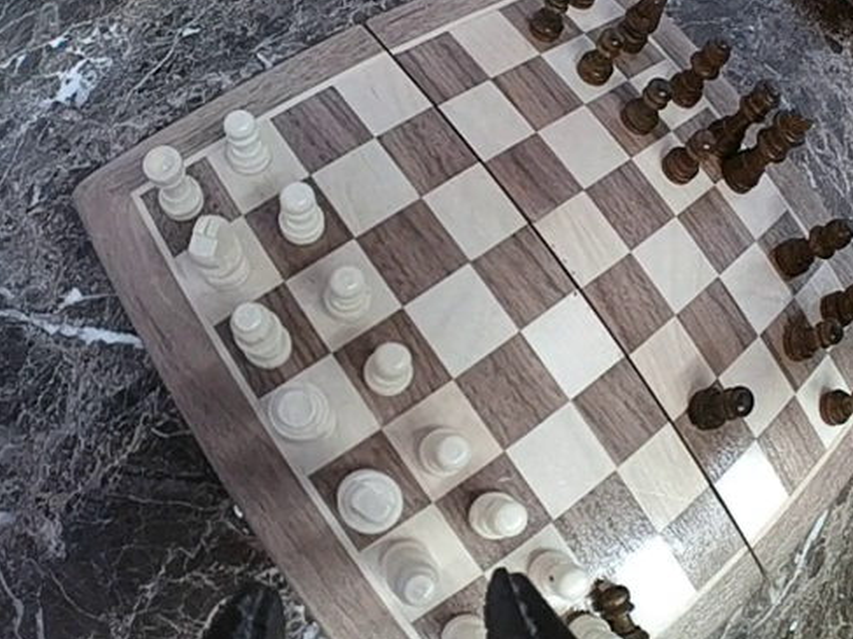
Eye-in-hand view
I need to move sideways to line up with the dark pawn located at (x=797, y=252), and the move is 177 millimeters to the right.
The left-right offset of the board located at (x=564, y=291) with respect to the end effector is 67 millimeters to the right.
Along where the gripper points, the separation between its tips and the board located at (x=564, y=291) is 132 millimeters.
